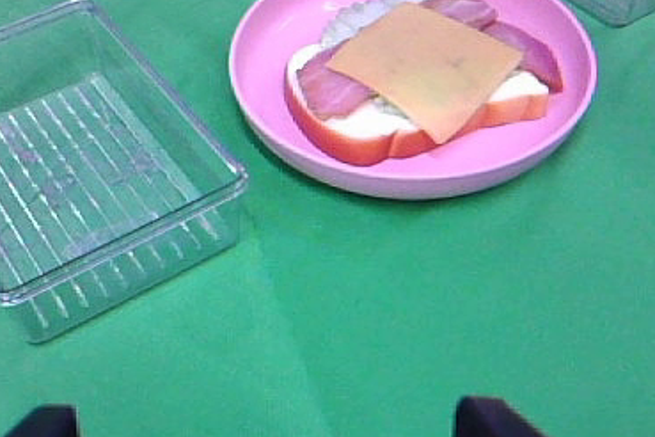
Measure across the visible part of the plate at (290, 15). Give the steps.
Actual span ≈ 21.0 cm
Edges: (229, 72), (595, 72)
Apparent span = 595 - 229 = 366 px
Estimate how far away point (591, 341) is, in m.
0.417
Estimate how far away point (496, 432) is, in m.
0.105
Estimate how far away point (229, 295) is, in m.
0.444
